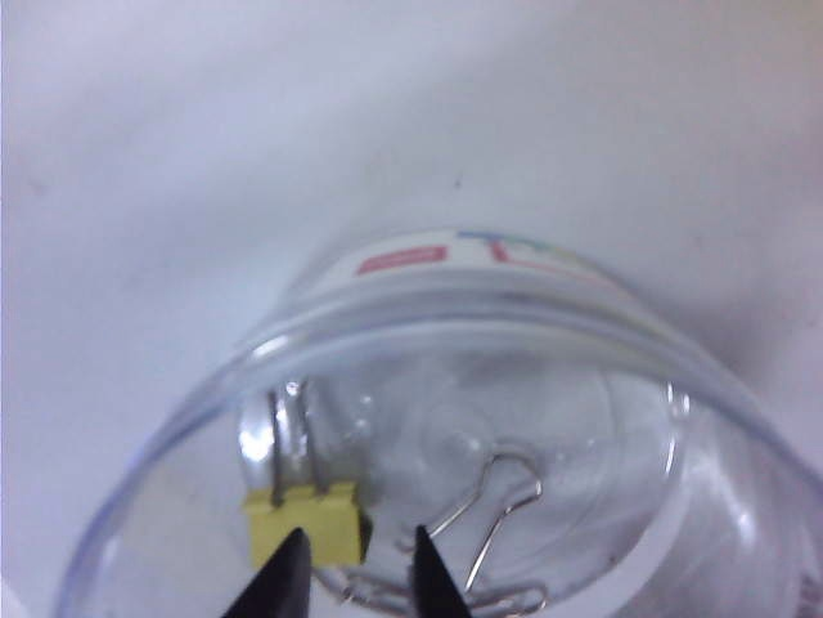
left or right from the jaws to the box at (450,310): right
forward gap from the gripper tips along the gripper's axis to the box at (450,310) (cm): 3.9
